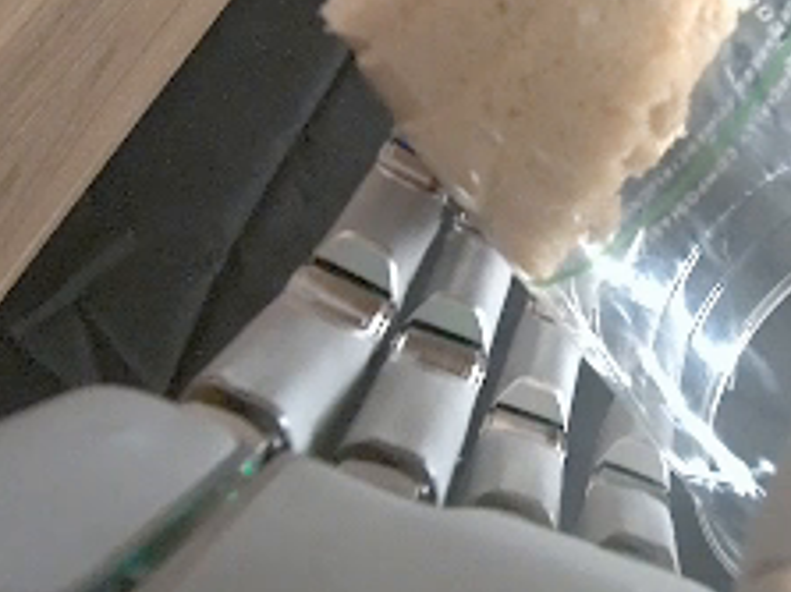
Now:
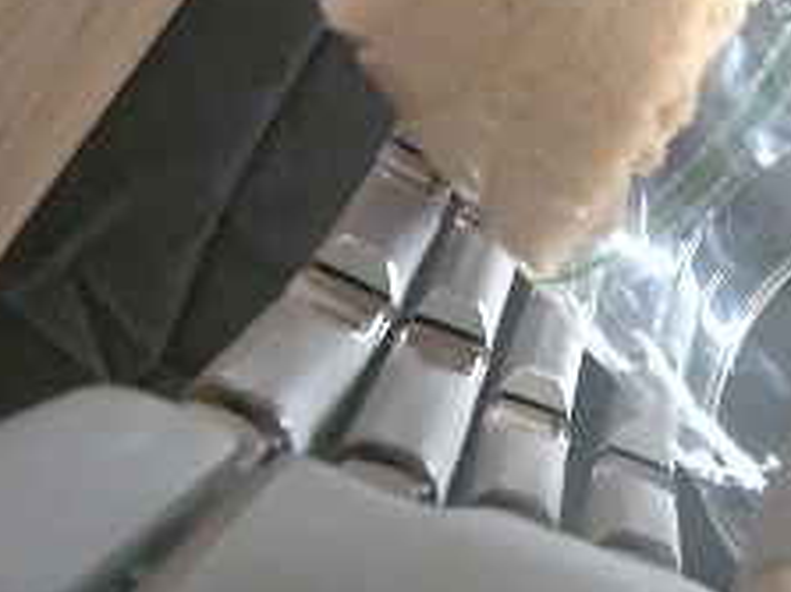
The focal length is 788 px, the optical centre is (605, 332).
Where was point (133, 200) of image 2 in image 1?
[142, 236]
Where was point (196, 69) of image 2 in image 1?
[210, 107]
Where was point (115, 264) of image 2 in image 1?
[122, 299]
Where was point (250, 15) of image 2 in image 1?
[265, 56]
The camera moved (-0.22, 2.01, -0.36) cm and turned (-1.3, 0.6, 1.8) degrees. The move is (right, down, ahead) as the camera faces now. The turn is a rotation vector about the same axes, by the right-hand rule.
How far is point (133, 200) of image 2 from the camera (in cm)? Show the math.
Match in image 1: (142, 236)
Lens distortion: small, but non-square pixels can throw off triangulation
Depth ~ 54.0 cm
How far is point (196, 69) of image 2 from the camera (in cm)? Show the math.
Match in image 1: (210, 107)
Lens distortion: small, but non-square pixels can throw off triangulation
Depth ~ 55.4 cm
